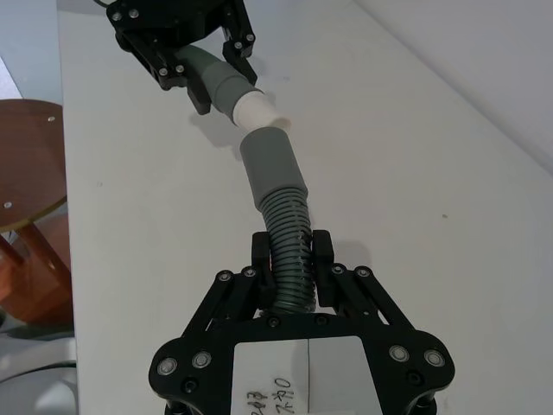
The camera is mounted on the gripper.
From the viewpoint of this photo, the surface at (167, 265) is 275 mm away.
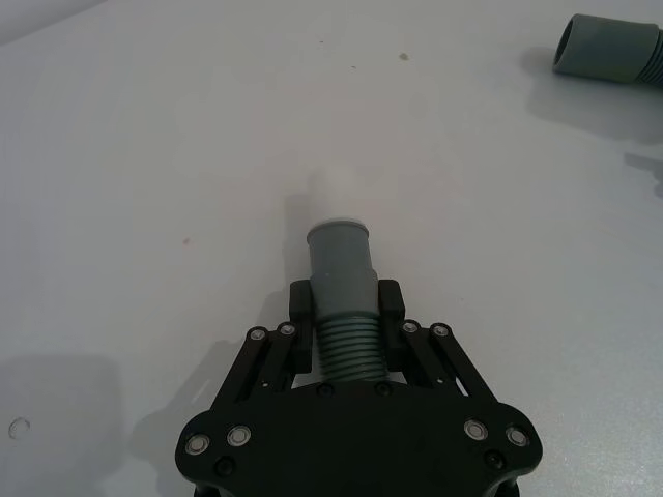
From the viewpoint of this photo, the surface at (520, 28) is 249 mm away.
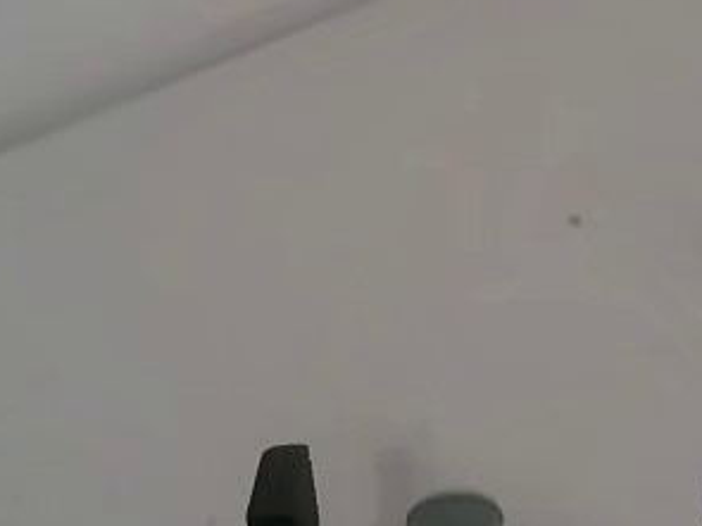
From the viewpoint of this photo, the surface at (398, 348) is 270 mm away.
